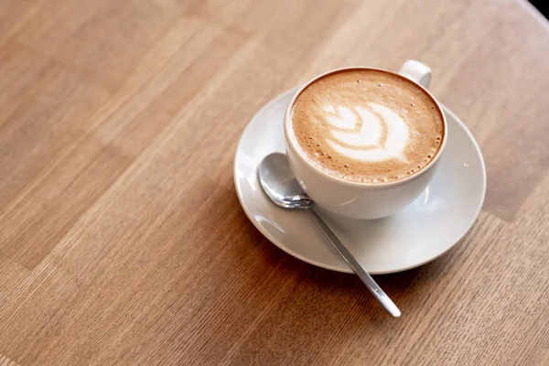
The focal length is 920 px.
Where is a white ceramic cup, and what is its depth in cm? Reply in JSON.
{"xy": [355, 190], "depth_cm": 51.7}
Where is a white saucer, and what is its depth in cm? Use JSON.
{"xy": [366, 235], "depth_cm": 55.2}
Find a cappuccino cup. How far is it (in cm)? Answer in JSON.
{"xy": [366, 139], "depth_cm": 54.4}
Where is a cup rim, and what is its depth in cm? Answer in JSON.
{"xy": [351, 183], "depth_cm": 51.5}
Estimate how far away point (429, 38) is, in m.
0.659
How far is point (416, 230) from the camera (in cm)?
55.1
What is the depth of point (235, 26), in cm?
67.3
